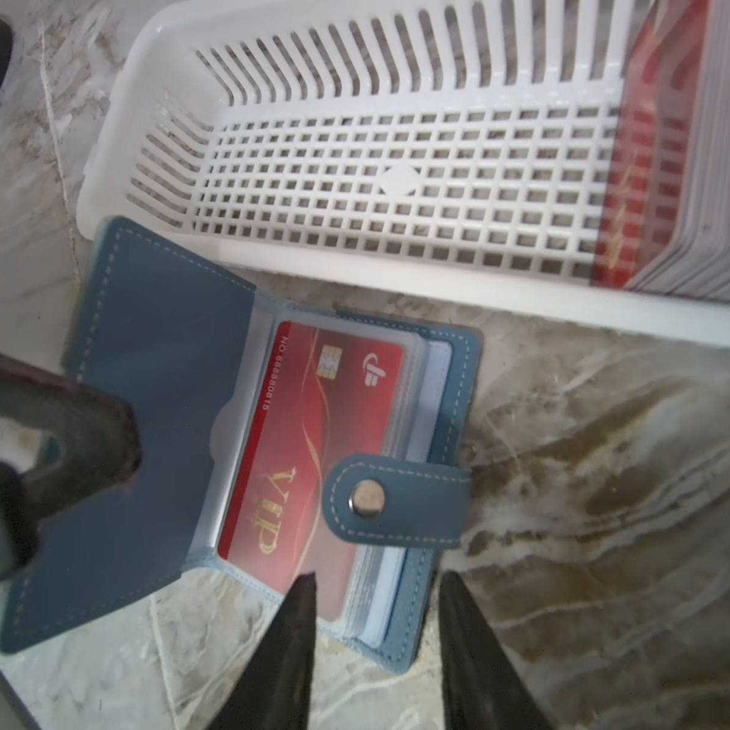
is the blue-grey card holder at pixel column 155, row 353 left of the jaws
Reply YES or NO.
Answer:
YES
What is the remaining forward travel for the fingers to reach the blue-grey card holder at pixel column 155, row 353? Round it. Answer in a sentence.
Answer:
The forward offset of the blue-grey card holder at pixel column 155, row 353 from the gripper's fingertips along the approach axis is 2 inches.
